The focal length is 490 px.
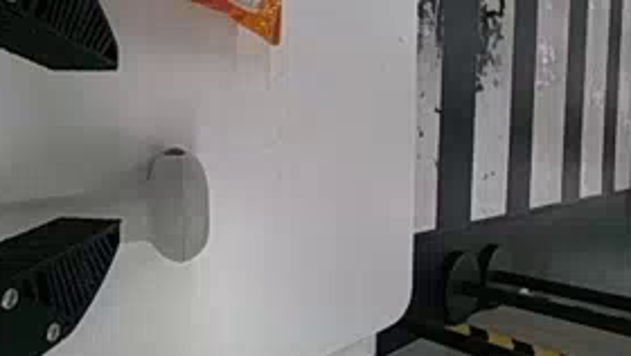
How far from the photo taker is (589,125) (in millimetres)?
3652

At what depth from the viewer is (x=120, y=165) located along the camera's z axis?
31.5 cm

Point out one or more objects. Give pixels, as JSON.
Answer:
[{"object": "scanner", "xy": [179, 206]}]

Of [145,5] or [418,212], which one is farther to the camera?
[418,212]

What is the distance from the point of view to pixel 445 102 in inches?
83.97

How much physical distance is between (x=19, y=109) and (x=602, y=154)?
439.5cm

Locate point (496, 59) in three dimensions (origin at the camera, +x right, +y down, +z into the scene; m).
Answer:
(0.900, -0.594, 2.473)

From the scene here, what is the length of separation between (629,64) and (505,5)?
2620mm

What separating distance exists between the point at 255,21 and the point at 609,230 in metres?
4.607

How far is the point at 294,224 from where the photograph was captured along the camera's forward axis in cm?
44.1

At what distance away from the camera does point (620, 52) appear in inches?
165.28

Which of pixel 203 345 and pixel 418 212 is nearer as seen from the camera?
pixel 203 345

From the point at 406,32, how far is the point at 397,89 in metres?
0.066

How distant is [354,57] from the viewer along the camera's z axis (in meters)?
0.485

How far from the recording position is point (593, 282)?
3965mm

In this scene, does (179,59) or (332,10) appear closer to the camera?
(179,59)

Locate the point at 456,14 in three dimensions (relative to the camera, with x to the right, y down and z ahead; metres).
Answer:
(0.615, -0.721, 2.152)

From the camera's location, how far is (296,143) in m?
0.435
